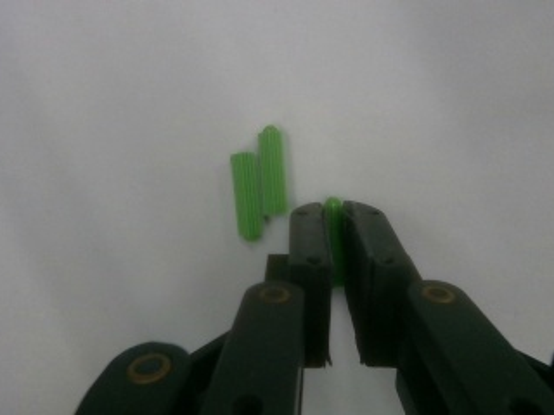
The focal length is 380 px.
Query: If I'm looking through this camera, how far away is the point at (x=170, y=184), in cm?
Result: 11.7 centimetres
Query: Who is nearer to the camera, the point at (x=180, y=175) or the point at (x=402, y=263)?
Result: The point at (x=402, y=263)
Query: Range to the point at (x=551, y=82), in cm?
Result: 10.4 centimetres
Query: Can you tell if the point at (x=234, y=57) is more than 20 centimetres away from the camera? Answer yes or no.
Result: No
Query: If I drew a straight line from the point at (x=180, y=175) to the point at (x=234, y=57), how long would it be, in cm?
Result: 3.9 centimetres
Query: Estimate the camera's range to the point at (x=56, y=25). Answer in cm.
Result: 12.0 centimetres
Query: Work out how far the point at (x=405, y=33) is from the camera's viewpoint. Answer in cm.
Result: 10.8 centimetres
